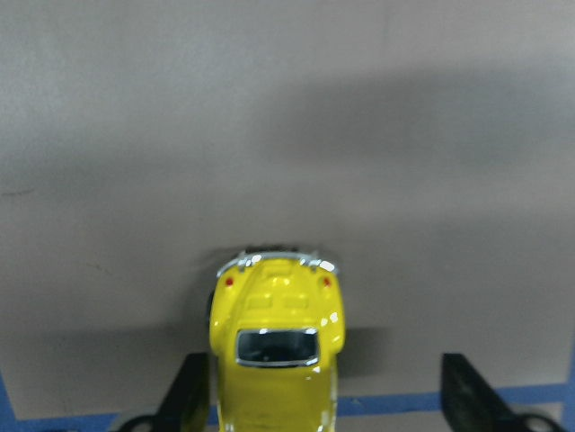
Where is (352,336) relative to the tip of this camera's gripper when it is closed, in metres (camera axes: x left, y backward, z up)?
(-0.014, -0.015, 0.008)

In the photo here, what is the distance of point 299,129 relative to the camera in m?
0.149

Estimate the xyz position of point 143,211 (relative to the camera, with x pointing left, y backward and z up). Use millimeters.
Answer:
(55, -155, 2)

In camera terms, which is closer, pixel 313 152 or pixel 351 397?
pixel 313 152

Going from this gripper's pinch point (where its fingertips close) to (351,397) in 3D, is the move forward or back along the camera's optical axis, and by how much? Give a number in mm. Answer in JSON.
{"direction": "forward", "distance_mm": 23}

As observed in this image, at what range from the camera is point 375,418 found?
18.8 centimetres

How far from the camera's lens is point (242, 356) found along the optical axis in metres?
0.134

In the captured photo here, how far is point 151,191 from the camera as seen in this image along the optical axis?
15.3 centimetres

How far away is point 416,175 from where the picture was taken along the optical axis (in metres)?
0.157

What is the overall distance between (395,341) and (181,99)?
0.423ft

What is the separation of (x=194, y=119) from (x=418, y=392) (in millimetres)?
149

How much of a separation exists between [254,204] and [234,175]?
0.52 inches

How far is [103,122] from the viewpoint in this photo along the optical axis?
145mm

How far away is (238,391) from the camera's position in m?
0.134

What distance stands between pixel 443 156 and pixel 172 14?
0.107 m

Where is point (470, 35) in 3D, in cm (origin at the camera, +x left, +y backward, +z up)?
(-6.2, -14.3, 6.3)

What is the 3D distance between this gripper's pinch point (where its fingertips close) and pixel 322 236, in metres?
0.050

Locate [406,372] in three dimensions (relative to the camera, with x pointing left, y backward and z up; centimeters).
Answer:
(-5.1, -18.2, -6.7)

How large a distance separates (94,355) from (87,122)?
0.094m

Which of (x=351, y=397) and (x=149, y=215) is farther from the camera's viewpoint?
(x=351, y=397)

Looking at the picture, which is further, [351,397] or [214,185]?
[351,397]

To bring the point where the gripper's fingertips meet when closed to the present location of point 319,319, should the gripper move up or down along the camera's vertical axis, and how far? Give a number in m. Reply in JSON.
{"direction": "up", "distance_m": 0.024}

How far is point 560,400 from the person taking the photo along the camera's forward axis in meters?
0.190

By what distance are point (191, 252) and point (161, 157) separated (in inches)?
1.47

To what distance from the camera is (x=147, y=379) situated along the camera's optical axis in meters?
0.176
